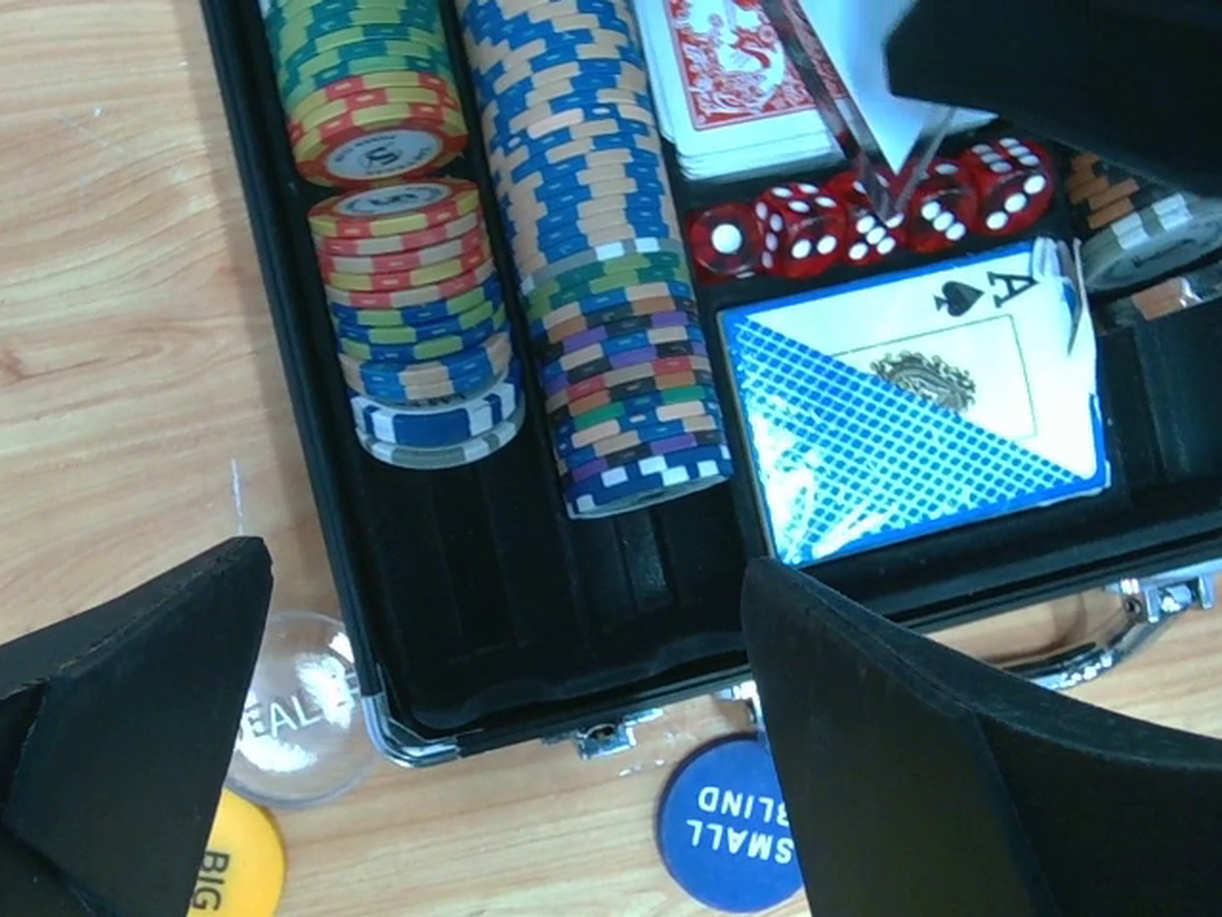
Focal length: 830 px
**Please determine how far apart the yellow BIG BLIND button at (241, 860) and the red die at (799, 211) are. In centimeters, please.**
21 centimeters

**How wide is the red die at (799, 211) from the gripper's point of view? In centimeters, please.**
2 centimeters

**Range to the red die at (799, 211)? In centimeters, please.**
20 centimeters

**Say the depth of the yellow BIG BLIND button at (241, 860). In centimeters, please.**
21 centimeters

